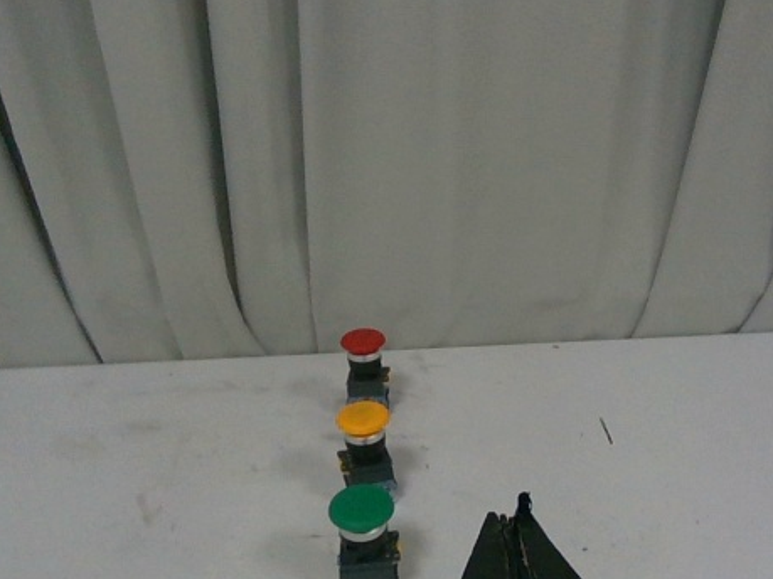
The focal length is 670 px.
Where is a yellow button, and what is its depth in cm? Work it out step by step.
Pixel: (361, 418)
Edge pixels: (337, 419), (388, 419)
Size in pixels = 388 - 337 = 51 px
Actual size ≈ 3.6 cm
Distance from the camera = focal length * actual size / size in pixels = 670 * 3.6 / 51 = 47.3 cm
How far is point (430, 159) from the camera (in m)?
0.589
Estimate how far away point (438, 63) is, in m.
0.545
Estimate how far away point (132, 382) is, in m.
0.676
